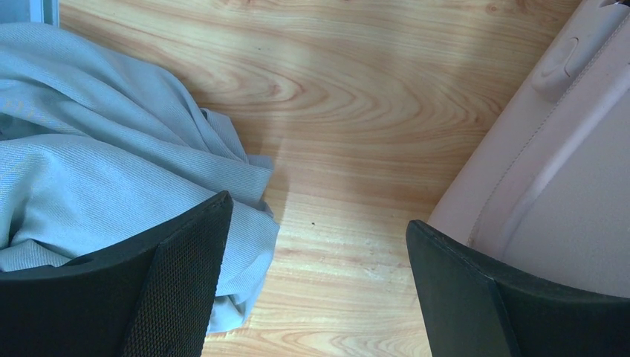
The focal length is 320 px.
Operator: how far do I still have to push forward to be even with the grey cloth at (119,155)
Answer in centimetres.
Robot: about 2.5 cm
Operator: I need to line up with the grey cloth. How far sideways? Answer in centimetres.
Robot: left 9.8 cm
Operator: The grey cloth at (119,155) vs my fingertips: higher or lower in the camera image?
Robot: higher
